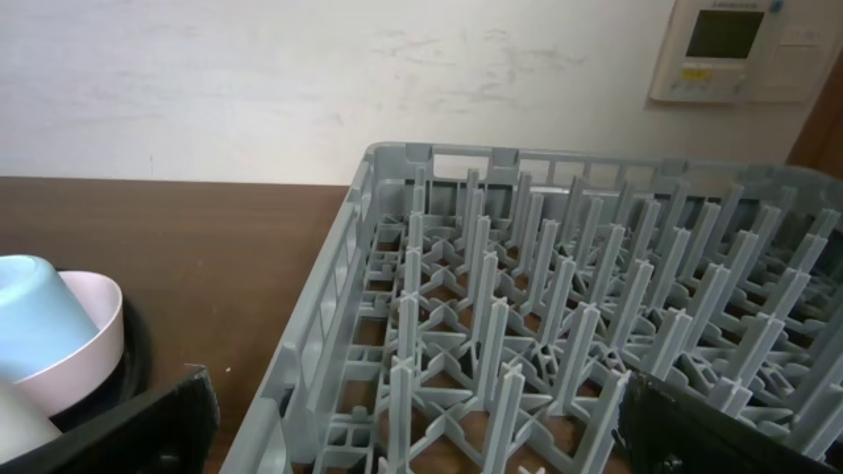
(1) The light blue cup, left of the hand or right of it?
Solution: left
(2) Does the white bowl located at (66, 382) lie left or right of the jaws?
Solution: left
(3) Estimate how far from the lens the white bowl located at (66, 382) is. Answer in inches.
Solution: 10.4 inches
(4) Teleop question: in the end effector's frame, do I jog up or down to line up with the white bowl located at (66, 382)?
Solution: down
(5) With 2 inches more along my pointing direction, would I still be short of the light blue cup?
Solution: yes
